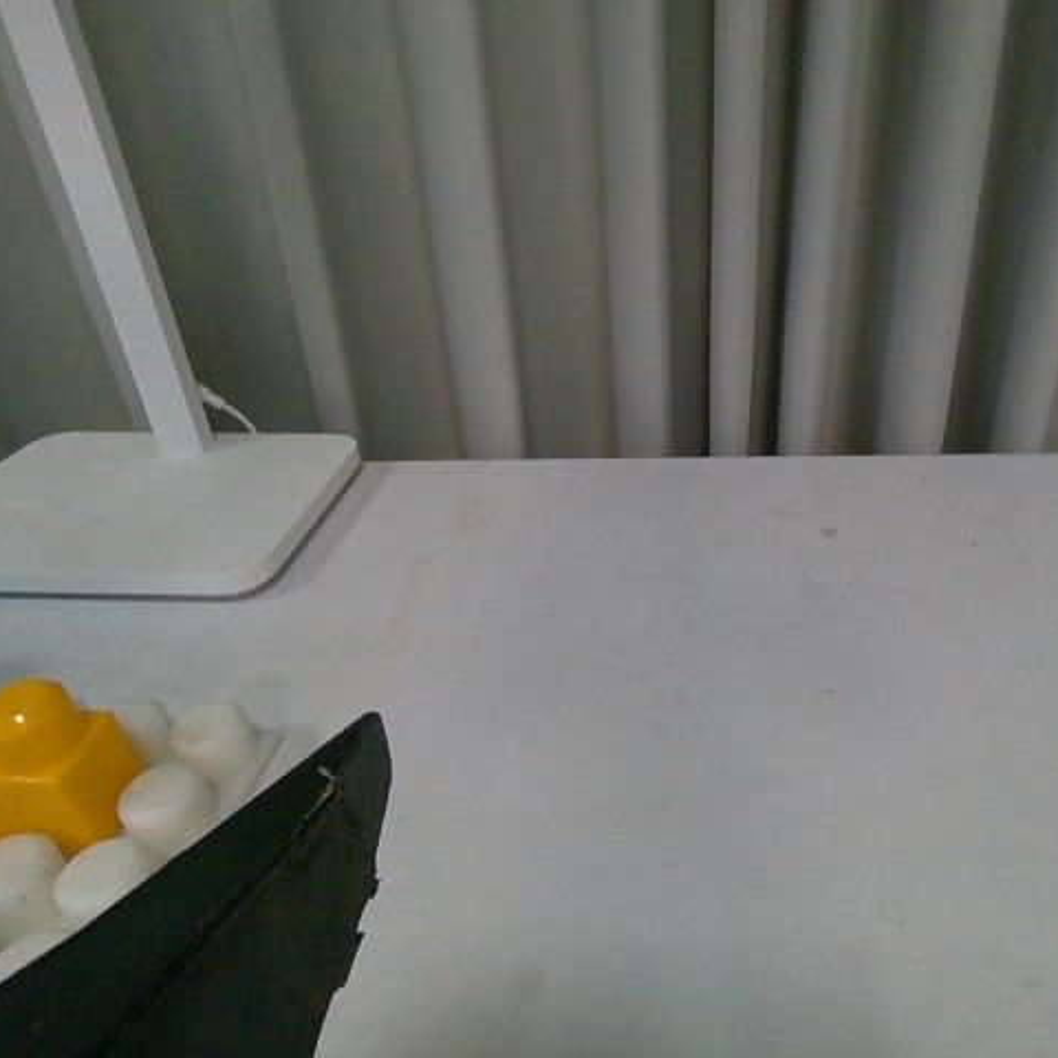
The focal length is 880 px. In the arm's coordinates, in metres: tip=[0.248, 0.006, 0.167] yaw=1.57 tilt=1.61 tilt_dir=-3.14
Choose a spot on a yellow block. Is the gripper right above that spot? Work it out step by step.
Yellow block: at (34, 752)
Spot straight below the gripper: below the picture
Error right in the picture ≈ -0.195 m
Error up in the picture ≈ 0.116 m
Picture right, in the arm's axes = (cos(yaw), sin(yaw)) = (cos(1.57), sin(1.57)) = (0.001, 1.000)
Picture up, in the arm's axes = (-sin(yaw), cos(yaw)) = (-1.000, 0.001)
Move = error right · picture right + error up · picture up = -0.195 · (0.001, 1.000) + 0.116 · (-1.000, 0.001) = (-0.116, -0.195) m
Target = tip + move = (0.248, 0.006) + (-0.116, -0.195) = (0.132, -0.189) m
Distance to move = √((-0.116)² + (-0.195)²) = 0.227 m
Lined up (within 0.02 m)? 0.227 ≥ 0.02, so no
